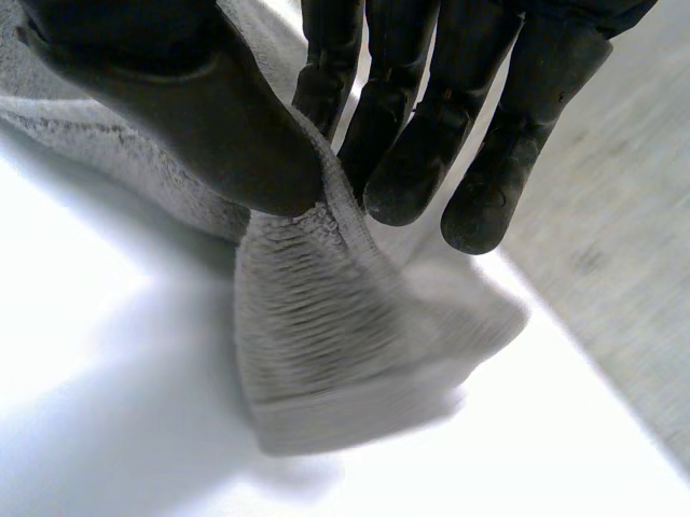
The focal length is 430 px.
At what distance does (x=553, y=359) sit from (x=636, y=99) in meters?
0.278

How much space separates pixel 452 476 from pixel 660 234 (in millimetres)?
329

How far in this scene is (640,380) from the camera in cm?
44.8

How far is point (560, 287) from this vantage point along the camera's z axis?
487 millimetres

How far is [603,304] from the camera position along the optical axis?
462 mm

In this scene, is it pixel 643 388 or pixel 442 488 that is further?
pixel 643 388

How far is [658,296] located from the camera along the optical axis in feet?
1.415

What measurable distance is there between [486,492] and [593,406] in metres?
0.197

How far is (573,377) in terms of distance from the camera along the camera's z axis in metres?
0.436

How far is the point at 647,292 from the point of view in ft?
1.431

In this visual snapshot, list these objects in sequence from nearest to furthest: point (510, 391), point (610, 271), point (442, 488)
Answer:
point (442, 488), point (510, 391), point (610, 271)

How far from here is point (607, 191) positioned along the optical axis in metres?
0.449

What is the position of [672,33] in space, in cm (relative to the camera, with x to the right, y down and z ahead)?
(31.8, -21.2, 40.5)

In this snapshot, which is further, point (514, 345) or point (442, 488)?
point (514, 345)

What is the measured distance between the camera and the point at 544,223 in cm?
49.1

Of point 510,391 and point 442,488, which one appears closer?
point 442,488

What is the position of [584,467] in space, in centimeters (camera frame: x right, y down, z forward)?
(21.2, 18.5, 36.5)

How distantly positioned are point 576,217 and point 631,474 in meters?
0.260

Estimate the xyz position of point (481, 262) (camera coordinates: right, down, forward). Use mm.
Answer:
(160, 8, 486)

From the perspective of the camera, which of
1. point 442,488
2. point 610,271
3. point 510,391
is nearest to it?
point 442,488

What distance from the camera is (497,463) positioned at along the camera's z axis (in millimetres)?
320

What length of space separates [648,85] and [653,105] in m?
0.020

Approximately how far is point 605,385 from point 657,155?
0.809ft
